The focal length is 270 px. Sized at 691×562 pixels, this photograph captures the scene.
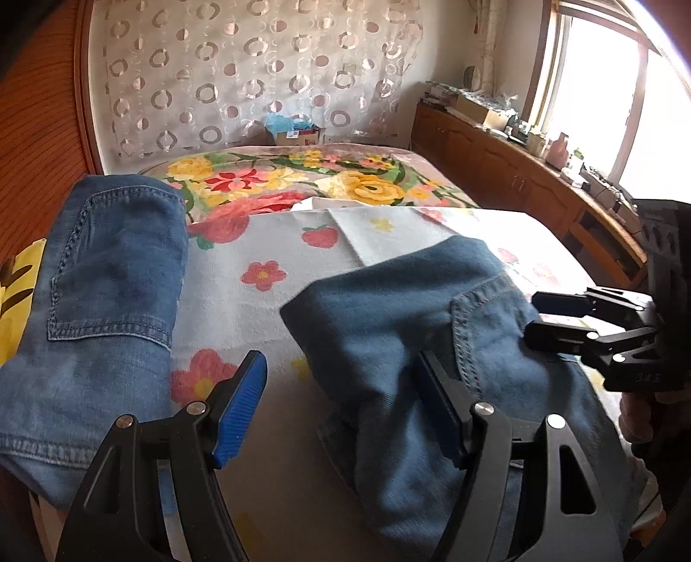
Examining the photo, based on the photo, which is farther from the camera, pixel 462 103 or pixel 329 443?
pixel 462 103

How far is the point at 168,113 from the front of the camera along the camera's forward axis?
114.9 centimetres

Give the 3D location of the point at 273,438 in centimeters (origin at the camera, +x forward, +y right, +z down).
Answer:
(12.2, -3.5, 7.8)

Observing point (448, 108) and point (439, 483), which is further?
point (448, 108)

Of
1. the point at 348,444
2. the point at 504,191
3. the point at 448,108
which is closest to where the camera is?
the point at 348,444

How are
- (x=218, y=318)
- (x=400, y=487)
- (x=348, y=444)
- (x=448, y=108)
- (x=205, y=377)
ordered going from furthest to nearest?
1. (x=448, y=108)
2. (x=218, y=318)
3. (x=205, y=377)
4. (x=348, y=444)
5. (x=400, y=487)

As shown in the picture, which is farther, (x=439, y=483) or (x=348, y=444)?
(x=348, y=444)

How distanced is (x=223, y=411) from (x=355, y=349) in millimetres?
59

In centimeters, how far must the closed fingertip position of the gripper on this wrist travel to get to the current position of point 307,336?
2.1

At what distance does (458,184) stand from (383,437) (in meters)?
1.74

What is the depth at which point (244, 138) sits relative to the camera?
1473 millimetres

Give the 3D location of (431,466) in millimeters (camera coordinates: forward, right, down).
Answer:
(87, 38, 72)

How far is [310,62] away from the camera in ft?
4.01

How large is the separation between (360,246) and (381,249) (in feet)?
0.06

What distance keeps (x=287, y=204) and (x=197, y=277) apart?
2.034 ft

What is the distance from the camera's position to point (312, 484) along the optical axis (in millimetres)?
108

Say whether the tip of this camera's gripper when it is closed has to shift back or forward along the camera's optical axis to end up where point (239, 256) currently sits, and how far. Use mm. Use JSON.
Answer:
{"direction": "forward", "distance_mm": 78}

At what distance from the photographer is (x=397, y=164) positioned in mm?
1102

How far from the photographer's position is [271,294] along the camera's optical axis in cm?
18.6

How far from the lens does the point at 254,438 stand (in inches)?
4.75

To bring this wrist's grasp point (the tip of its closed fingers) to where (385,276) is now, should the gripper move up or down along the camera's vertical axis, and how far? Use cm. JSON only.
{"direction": "up", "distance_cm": 4.2}

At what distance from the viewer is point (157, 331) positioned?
0.13m

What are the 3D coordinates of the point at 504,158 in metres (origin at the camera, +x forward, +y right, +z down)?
(1.104, 0.883, -0.702)

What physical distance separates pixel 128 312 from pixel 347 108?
73.78 inches

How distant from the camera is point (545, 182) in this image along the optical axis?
0.91 metres

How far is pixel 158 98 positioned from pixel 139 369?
185.6 cm

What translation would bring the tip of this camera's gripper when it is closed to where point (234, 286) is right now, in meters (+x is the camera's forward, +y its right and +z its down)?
(0.056, -0.077, -0.038)
